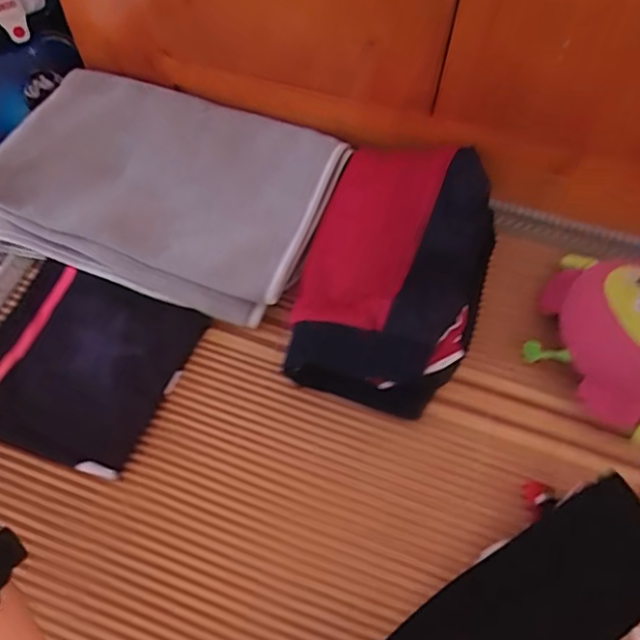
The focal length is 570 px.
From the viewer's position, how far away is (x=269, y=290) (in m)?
0.574

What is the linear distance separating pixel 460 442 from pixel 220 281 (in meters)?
0.285

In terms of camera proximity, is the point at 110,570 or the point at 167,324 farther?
the point at 167,324

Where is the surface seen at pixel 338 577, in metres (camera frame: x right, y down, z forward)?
(0.016, 0.220, 0.501)

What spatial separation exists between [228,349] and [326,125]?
0.913ft

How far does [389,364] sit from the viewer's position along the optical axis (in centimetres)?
53.4

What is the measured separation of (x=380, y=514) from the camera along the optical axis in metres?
0.526

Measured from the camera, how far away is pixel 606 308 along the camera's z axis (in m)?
0.530

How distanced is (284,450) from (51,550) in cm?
21.8

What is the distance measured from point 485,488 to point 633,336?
191 mm

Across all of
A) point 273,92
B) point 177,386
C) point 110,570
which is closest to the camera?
point 110,570

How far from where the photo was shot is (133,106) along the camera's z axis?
2.294ft

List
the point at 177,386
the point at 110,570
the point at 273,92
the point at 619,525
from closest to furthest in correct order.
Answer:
the point at 619,525 < the point at 110,570 < the point at 177,386 < the point at 273,92

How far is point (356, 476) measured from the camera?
541 mm

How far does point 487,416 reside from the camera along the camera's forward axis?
0.567 meters

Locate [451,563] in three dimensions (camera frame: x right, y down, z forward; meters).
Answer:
(0.114, 0.211, 0.509)

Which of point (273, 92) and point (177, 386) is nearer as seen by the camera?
point (177, 386)

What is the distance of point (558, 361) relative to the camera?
1.853ft

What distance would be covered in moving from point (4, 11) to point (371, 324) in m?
0.599

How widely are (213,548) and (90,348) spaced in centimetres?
22.8

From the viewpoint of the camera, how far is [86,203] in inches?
24.77

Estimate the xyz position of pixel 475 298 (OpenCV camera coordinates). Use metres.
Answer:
(0.148, -0.021, 0.546)
